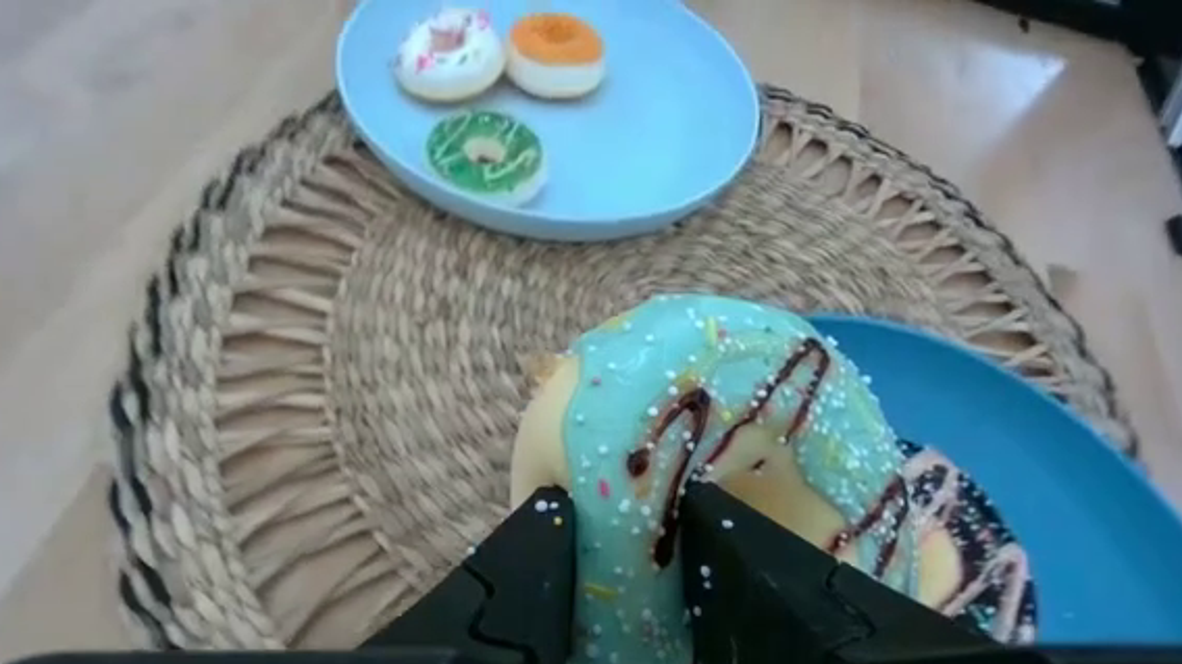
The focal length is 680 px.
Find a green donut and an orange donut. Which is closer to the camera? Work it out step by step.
Green donut: pixel (483, 148), depth ≈ 26.3 cm
Orange donut: pixel (554, 38), depth ≈ 30.5 cm
Compare the depths: 26.3 < 30.5
Answer: green donut
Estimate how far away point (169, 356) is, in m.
0.219
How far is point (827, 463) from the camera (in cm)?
11.1
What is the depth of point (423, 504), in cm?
20.5
